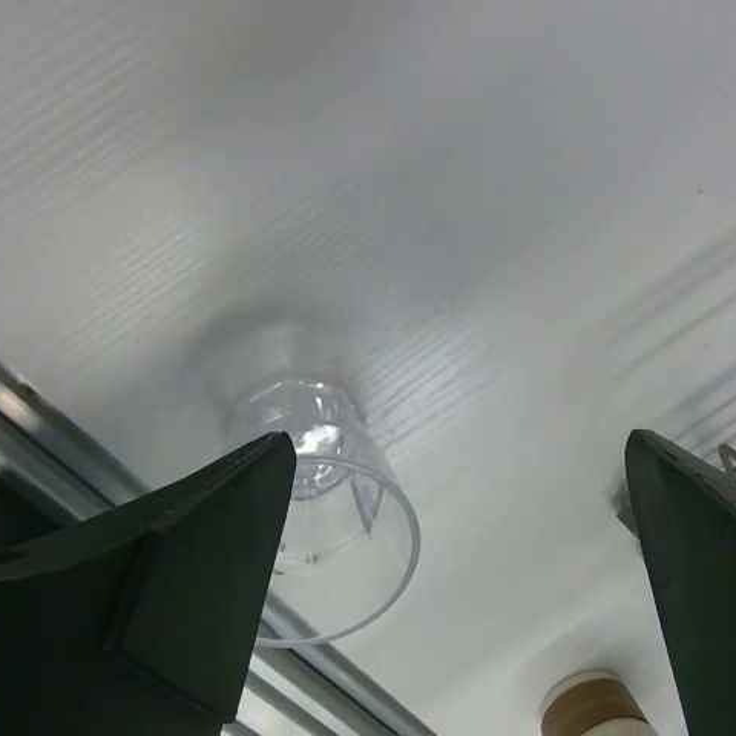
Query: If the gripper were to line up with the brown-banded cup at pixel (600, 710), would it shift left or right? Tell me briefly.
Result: Right, no doubt.
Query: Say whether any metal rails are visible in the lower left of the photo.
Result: Yes, there are metal rails in the lower left.
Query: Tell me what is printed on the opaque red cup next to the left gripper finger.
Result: The cup is clear, not opaque red.
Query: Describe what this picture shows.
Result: A gripper's two dark fingers reach over a pale, wood-grained surface with a cup near the left finger, a brown-and-white object at the bottom, and metal rails at the lower left.
